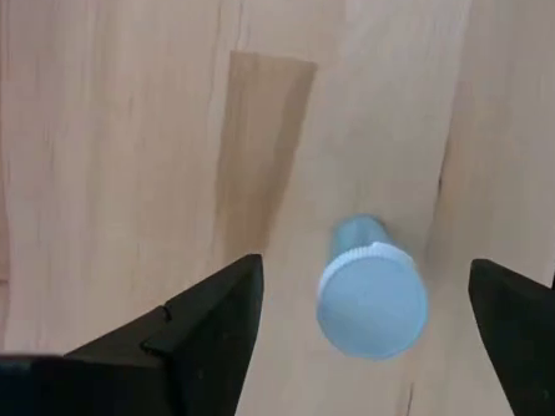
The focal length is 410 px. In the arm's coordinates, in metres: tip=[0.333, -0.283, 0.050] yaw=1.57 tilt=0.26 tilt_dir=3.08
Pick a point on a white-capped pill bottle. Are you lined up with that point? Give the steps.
White-capped pill bottle: at (369, 302)
Going straight down, the gripper lands at: (373, 278)
Error right in the picture: about -0.002 m
Error up in the picture: about -0.005 m
Picture right, in the arm's axes = (cos(yaw), sin(yaw)) = (cos(1.57), sin(1.57)) = (0.001, 1.000)
Picture up, in the arm's axes = (-sin(yaw), cos(yaw)) = (-1.000, 0.001)
Move = error right * picture right + error up * picture up = -0.002 * (0.001, 1.000) + (-0.005) * (-1.000, 0.001) = (0.005, -0.002) m
New position = tip + move = (0.333, -0.283) + (0.005, -0.002) = (0.338, -0.285) m
Length of the move = sqrt(0.005^2 + (-0.002)^2) = 0.005 m
Lined up (within 0.02 m)? 0.005 < 0.02, so yes
